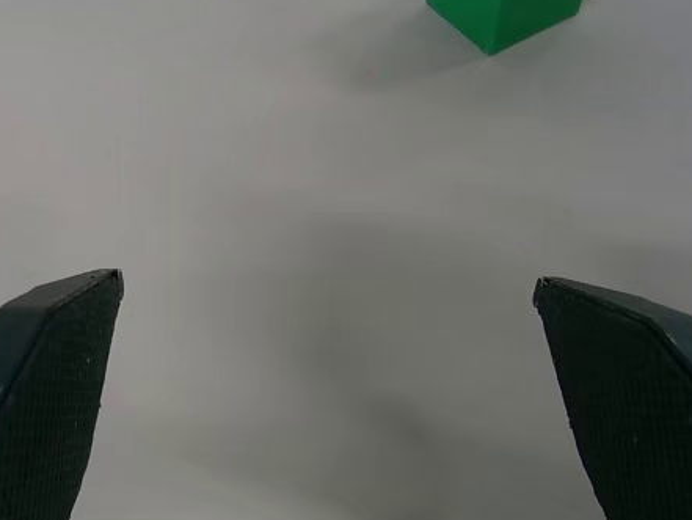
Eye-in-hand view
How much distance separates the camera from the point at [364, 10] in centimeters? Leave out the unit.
19.4
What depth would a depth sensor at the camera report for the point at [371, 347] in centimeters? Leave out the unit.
12.8
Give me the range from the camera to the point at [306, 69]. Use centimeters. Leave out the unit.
18.2
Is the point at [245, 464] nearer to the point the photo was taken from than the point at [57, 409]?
no
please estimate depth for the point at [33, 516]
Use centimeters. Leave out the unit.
6.5
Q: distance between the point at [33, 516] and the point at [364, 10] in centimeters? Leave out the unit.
17.2
